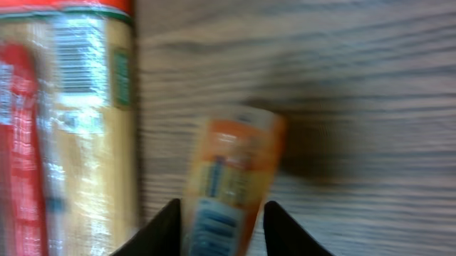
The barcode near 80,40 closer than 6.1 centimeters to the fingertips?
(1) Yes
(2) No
2
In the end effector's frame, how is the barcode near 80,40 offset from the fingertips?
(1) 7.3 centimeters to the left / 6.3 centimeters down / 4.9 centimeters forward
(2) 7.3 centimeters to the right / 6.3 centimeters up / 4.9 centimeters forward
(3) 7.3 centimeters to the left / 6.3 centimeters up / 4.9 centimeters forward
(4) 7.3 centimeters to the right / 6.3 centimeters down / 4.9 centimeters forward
3
